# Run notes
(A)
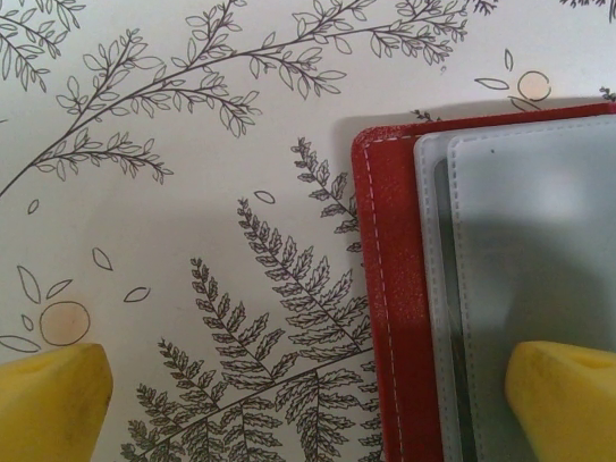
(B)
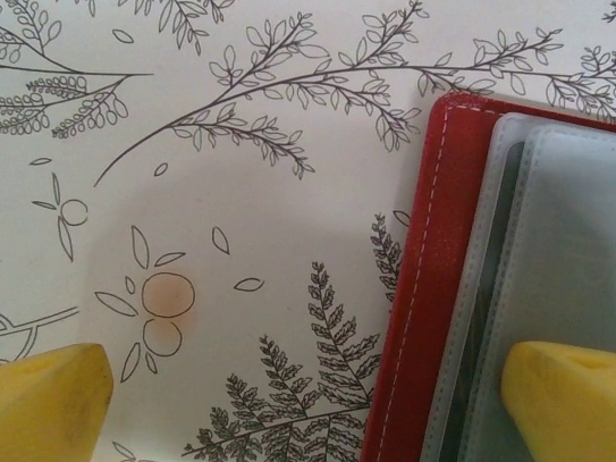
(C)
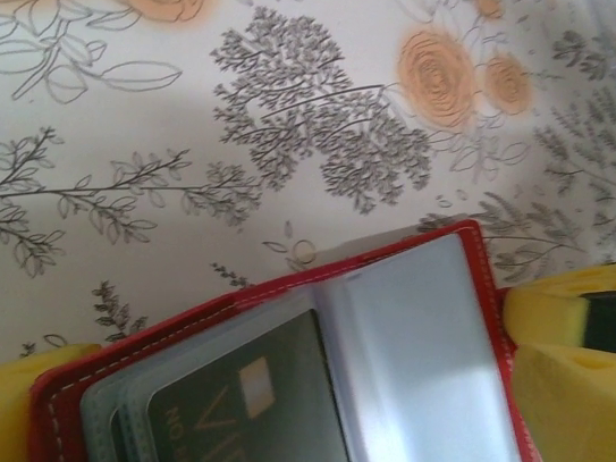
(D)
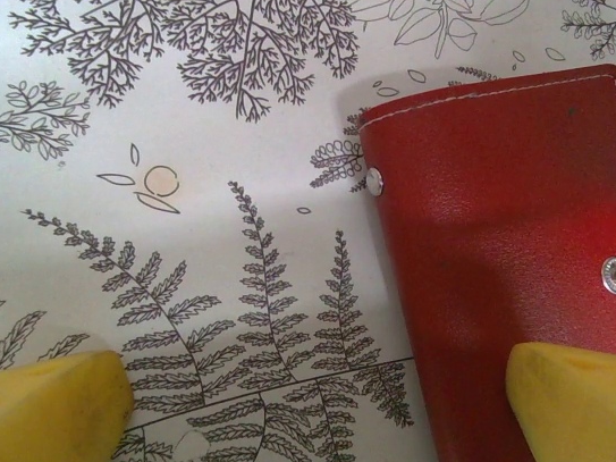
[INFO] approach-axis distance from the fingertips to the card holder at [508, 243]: 15 mm
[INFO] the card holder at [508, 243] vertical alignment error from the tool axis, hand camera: 20 mm up
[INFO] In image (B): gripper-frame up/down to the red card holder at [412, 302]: 9 mm up
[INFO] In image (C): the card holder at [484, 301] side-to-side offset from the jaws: 60 mm right
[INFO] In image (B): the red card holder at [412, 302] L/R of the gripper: Right
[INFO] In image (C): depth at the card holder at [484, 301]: 164 mm
